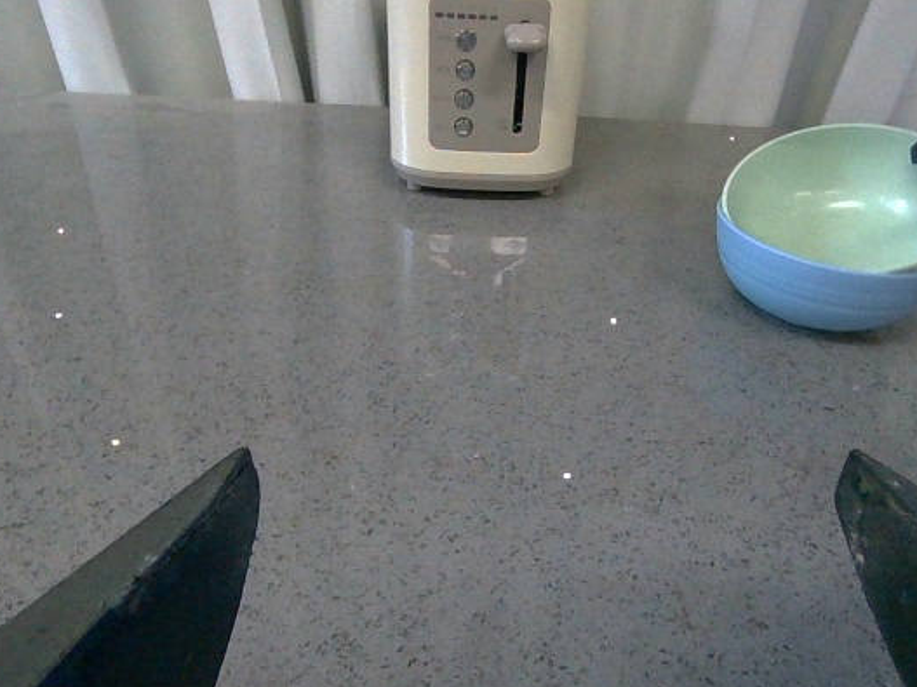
the green bowl at pixel column 834, row 195 range from camera: 18in
gripper line to the cream toaster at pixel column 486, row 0, vertical (wrist cam): up by 1in
the blue bowl at pixel column 818, row 296 fingertip range: 13in
the cream toaster depth along approach from the jaw tips: 18in
